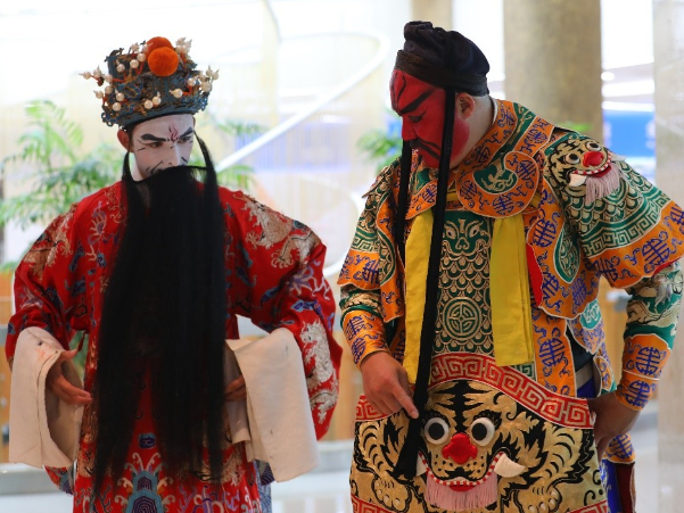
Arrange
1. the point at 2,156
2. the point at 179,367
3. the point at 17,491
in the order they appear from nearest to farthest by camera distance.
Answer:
the point at 179,367 → the point at 17,491 → the point at 2,156

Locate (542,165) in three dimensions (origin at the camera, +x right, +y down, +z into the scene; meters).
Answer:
(0.33, -0.15, 1.62)

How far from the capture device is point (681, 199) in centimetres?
283

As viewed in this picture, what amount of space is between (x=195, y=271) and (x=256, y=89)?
4.25m

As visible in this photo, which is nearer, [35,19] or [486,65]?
[486,65]

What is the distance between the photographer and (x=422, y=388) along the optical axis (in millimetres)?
1590

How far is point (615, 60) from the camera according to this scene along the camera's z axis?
833 cm

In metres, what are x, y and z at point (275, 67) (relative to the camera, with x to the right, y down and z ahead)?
(-0.42, -1.20, 6.21)

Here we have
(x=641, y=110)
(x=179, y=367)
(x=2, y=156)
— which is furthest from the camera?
(x=641, y=110)

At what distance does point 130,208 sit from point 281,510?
2.33 metres

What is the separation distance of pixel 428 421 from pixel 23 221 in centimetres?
382

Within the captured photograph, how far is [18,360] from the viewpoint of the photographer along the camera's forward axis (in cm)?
200

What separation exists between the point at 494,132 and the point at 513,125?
39mm

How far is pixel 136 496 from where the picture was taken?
1.94 meters

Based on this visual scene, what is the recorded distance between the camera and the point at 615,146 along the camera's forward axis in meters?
9.82

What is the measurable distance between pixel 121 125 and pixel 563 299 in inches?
40.4

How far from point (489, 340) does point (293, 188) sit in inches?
181

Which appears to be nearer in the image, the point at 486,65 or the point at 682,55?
the point at 486,65

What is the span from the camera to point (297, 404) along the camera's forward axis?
77.3 inches

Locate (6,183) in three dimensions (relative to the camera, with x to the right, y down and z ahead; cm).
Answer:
(-196, -42, 565)

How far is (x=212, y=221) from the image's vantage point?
2018 mm

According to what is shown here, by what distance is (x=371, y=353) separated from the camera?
1622 mm

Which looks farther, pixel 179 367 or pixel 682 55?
pixel 682 55
